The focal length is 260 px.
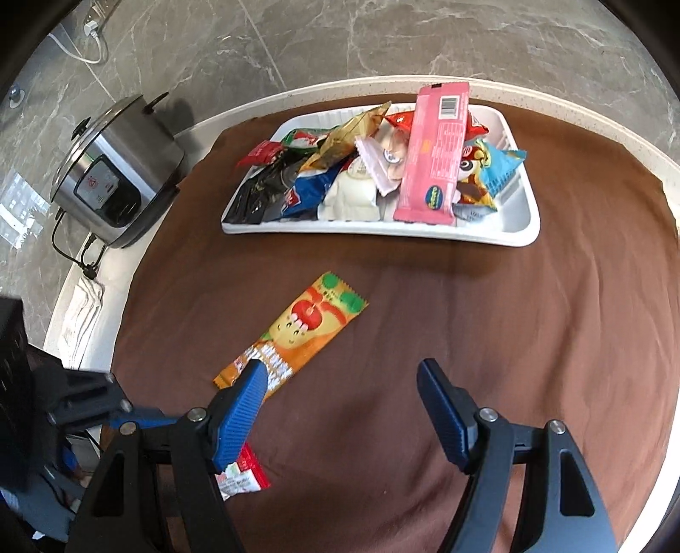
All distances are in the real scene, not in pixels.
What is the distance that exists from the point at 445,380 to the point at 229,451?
7.9 centimetres

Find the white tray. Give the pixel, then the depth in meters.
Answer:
[516, 238], 0.136 meters

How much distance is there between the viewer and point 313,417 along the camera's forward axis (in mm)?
155

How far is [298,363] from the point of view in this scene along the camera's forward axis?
17.2 centimetres

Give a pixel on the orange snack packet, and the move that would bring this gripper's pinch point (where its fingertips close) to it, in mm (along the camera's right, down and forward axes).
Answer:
[297, 332], offset (-31, -9, 51)

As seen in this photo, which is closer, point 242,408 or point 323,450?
point 242,408

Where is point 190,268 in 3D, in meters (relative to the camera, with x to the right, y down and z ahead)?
(-0.168, -0.028, 0.254)

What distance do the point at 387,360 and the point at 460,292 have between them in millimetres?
68

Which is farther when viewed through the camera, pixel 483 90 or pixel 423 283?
pixel 483 90

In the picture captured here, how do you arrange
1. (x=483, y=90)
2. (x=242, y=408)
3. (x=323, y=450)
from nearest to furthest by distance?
(x=242, y=408), (x=323, y=450), (x=483, y=90)

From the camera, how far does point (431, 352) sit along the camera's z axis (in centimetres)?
15.3

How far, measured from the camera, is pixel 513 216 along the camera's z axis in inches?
6.24

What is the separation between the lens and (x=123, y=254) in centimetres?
35.6

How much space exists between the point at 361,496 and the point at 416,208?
0.638 ft

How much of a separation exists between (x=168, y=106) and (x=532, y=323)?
0.658 metres

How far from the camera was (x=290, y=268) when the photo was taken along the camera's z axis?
212 millimetres

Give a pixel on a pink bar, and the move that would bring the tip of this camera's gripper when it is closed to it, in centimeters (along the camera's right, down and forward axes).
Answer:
(433, 149), offset (6.5, -13.9, 2.7)

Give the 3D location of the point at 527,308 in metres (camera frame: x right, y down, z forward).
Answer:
(0.127, 0.011, 0.144)

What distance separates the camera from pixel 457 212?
16.4 cm

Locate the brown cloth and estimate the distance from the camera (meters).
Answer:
(510, 340), 0.140 meters

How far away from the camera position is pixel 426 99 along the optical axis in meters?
0.156
